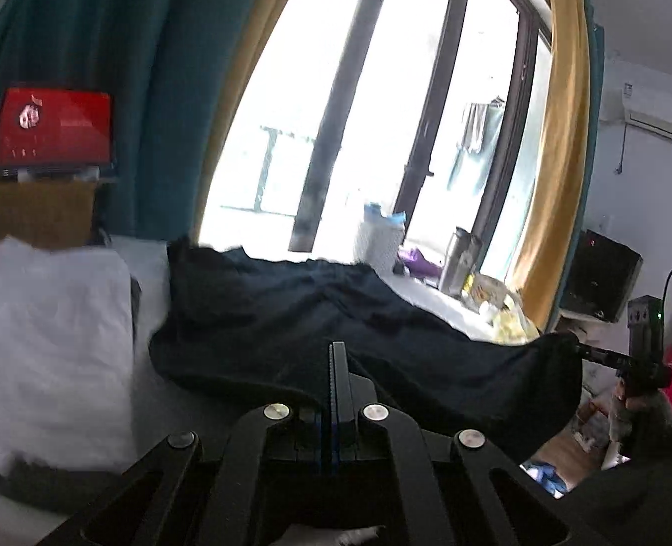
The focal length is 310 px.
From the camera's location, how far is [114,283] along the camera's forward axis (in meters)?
0.312

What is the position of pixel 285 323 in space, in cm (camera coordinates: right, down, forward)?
(-6.7, 6.7, 40.0)

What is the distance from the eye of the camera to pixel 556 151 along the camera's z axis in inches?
34.95

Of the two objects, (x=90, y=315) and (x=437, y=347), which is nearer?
(x=90, y=315)

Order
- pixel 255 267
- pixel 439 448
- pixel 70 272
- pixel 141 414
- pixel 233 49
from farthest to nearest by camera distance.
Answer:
pixel 255 267
pixel 233 49
pixel 70 272
pixel 141 414
pixel 439 448

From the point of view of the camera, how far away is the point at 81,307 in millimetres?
239

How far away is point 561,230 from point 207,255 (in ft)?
3.874

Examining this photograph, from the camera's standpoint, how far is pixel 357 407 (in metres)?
0.081

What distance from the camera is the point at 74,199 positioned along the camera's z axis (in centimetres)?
31.8

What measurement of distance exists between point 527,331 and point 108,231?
862 millimetres

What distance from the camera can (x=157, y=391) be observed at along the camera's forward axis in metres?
0.222

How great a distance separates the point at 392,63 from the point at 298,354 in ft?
2.726

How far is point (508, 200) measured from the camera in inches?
46.71

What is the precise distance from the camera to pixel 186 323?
1.052 ft

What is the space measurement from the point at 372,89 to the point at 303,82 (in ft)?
0.712

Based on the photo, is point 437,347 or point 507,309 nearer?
point 437,347

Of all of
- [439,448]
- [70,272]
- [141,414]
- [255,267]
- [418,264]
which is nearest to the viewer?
[439,448]

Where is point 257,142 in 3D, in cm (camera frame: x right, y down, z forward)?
(-17.9, -30.2, 64.8)

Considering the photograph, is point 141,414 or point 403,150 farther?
point 403,150

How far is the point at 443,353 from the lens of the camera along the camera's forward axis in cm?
43.4

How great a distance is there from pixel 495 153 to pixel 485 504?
1420mm

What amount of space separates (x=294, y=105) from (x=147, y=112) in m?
0.364

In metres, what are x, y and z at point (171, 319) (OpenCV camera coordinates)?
(-0.187, 0.053, 0.312)
